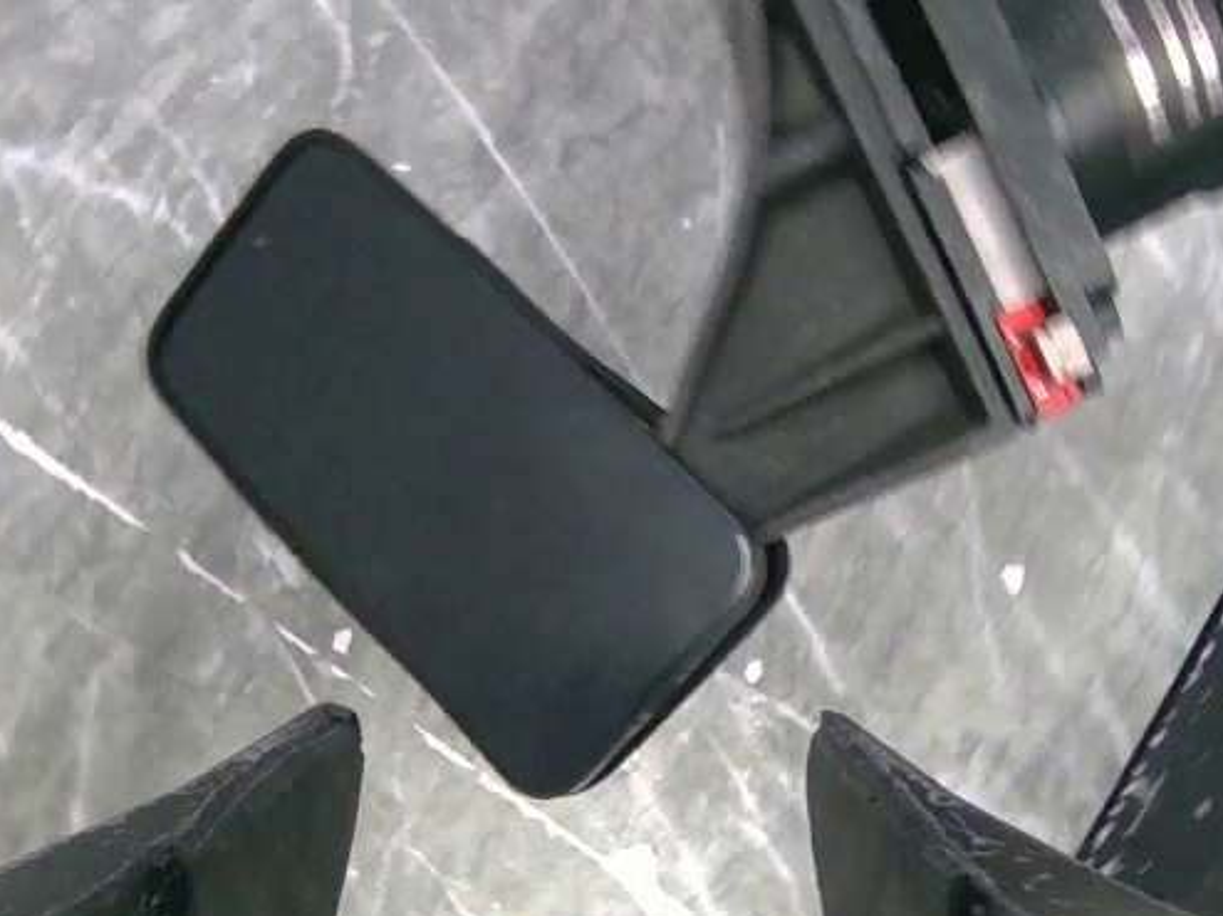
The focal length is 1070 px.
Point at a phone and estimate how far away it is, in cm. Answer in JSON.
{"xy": [422, 432], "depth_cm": 22.6}
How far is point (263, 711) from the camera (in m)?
0.353
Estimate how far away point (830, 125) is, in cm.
18.7
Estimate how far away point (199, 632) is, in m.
0.355
